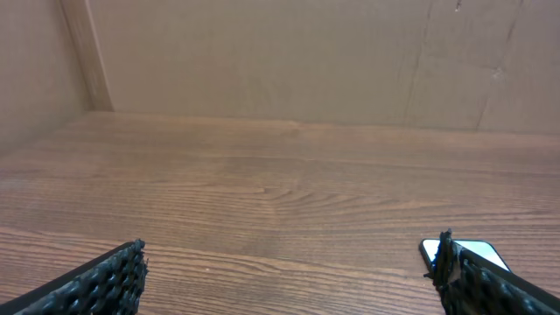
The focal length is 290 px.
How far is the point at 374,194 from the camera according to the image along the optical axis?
0.395m

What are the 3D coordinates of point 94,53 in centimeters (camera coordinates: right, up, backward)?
(-40.8, 22.9, -61.8)

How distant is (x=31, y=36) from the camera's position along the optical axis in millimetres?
544

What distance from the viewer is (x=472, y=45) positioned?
1.674ft

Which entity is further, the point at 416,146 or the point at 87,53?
the point at 87,53

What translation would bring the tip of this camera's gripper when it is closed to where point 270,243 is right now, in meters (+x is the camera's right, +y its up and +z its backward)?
(-0.010, -0.063, -0.225)

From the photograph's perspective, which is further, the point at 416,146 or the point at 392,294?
the point at 416,146

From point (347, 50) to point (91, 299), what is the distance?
0.559 meters

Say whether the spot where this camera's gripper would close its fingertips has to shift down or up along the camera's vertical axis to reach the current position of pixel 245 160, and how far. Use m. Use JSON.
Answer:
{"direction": "up", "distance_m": 0.029}

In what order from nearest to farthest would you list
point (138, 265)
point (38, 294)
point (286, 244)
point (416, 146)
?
point (38, 294) → point (138, 265) → point (286, 244) → point (416, 146)

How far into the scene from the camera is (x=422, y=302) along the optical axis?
0.258 m

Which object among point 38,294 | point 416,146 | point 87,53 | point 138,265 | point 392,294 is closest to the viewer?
point 38,294

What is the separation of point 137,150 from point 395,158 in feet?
1.485

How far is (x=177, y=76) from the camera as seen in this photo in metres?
0.616

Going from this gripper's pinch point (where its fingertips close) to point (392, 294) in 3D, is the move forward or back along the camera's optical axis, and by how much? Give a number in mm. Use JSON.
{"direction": "forward", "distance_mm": 170}

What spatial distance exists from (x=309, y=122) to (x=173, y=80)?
0.310 metres

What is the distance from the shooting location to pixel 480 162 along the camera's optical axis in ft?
1.527

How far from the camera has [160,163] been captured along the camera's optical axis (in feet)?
1.545

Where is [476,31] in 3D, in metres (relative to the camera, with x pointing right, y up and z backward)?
(0.347, 0.224, -0.500)

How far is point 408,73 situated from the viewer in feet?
1.796

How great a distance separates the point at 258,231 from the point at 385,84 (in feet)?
1.317

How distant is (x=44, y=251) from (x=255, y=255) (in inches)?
9.20

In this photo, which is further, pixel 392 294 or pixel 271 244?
pixel 271 244

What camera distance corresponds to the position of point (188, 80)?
617 mm

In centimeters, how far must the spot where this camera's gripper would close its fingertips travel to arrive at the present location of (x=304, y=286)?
20.0

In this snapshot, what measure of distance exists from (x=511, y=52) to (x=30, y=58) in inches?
35.52

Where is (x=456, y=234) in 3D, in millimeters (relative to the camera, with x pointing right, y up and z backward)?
(204, -90, -329)
